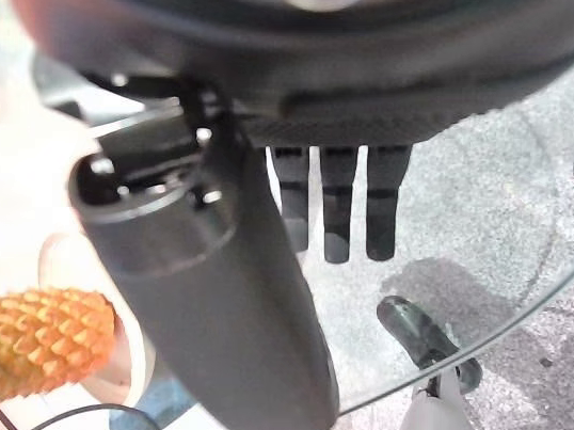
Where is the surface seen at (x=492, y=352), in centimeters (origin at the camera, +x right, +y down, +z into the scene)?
(32.8, 22.0, 48.3)

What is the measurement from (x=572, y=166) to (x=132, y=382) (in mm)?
588

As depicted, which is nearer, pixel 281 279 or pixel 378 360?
pixel 281 279

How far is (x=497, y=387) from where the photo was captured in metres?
0.48

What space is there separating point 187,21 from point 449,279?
56.4 cm

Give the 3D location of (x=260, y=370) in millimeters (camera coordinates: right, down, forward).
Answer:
(-6, 35, 70)

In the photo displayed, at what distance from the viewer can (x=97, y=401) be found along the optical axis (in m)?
0.32

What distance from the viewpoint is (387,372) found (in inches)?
22.98

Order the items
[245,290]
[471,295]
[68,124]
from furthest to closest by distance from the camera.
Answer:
[471,295], [68,124], [245,290]

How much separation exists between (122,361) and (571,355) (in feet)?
1.92

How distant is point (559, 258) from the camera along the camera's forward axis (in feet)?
1.41

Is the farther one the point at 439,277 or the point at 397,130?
the point at 439,277

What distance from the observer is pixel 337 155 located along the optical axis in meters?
0.13

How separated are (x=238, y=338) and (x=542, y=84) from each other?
0.08 meters

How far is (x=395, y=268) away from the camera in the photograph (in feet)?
1.84

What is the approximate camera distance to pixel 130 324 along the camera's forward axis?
0.995 ft

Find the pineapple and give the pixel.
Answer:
(31, 341)

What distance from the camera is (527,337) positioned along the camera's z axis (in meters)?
0.46
